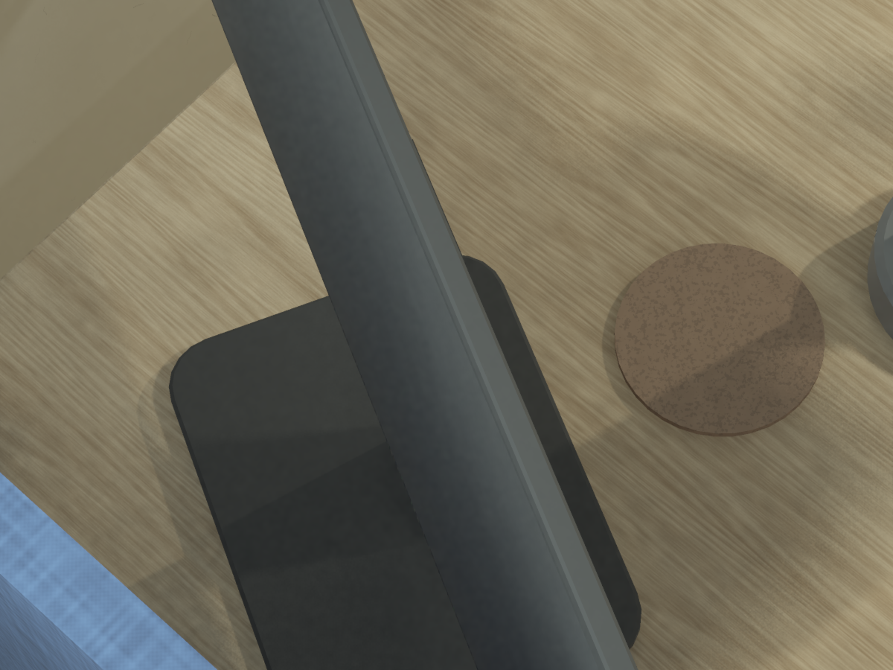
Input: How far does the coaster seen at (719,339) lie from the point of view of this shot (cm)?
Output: 117.0
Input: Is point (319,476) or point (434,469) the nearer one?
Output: point (434,469)
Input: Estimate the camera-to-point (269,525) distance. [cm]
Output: 113.2
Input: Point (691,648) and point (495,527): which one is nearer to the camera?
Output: point (495,527)
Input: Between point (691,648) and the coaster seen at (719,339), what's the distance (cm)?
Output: 15.4
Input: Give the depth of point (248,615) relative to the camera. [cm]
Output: 111.6
